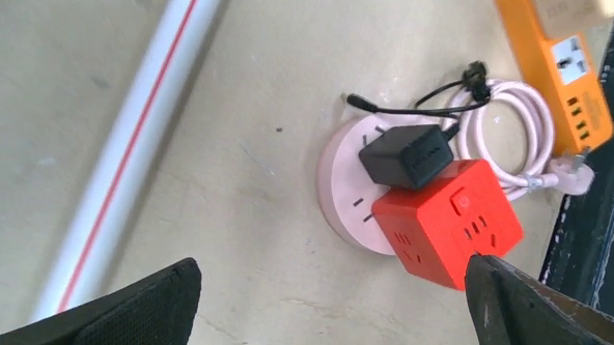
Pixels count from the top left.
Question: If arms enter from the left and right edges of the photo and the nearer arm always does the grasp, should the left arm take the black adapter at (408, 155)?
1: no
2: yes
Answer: 1

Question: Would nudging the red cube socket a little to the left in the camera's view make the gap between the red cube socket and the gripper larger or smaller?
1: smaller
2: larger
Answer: 1

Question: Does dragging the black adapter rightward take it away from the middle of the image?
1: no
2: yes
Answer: 2

